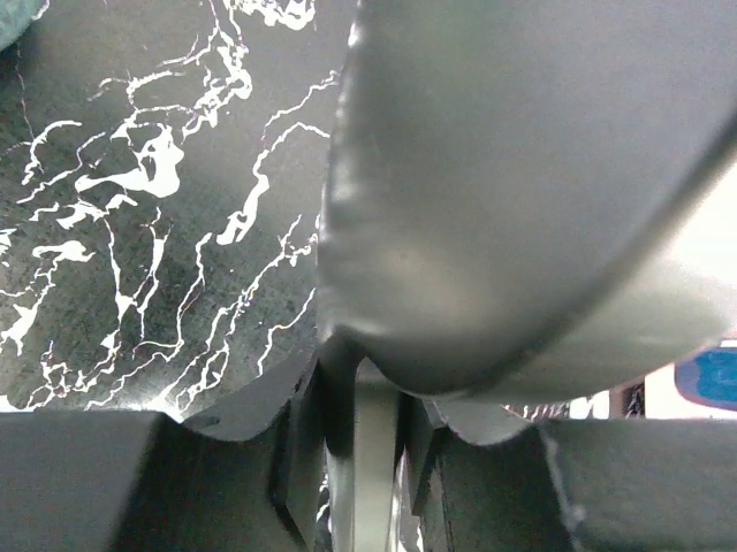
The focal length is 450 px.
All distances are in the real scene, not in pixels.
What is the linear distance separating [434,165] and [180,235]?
217 mm

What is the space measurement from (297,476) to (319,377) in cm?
3.0

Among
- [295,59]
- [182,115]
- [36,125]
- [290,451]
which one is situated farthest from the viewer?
[295,59]

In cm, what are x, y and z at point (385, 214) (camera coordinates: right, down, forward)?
(0.2, -1.1, 7.3)

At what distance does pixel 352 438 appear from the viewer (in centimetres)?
9.3

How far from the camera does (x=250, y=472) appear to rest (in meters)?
0.06

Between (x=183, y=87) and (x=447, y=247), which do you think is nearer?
(x=447, y=247)

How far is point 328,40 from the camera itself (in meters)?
0.32

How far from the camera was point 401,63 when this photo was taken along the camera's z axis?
0.07 metres

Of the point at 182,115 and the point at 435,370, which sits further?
the point at 182,115

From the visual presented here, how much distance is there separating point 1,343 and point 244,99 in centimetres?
18.3

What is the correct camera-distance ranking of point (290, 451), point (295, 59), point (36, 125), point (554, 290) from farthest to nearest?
point (295, 59) > point (36, 125) > point (290, 451) > point (554, 290)

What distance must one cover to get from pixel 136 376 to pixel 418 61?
0.734 ft

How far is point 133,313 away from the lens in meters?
0.23

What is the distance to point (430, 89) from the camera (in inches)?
2.51

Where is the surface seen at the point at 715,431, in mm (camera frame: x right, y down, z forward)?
(27, 12, 35)

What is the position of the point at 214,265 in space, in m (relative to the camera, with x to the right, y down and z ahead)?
(-0.090, -0.009, 0.259)

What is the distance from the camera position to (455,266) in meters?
0.06

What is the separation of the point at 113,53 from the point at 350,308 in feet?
0.77

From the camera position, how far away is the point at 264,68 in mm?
286

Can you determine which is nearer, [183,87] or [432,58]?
[432,58]

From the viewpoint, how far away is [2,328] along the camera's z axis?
0.20m

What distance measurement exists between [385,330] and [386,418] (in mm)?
21
